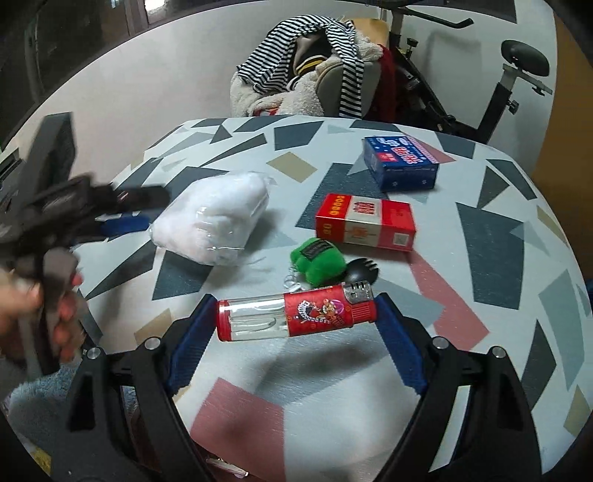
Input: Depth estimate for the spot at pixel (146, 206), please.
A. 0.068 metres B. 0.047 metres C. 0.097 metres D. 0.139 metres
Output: D
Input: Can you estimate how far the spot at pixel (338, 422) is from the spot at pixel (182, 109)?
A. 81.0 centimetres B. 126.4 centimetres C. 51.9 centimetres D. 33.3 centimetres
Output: B
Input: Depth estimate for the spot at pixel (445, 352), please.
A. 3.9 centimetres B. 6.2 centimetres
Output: B
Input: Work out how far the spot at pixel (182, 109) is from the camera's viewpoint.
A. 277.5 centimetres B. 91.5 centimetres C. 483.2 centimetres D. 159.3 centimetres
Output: B
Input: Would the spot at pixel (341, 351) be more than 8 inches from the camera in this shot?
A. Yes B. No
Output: B
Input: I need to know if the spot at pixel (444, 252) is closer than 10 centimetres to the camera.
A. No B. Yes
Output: A
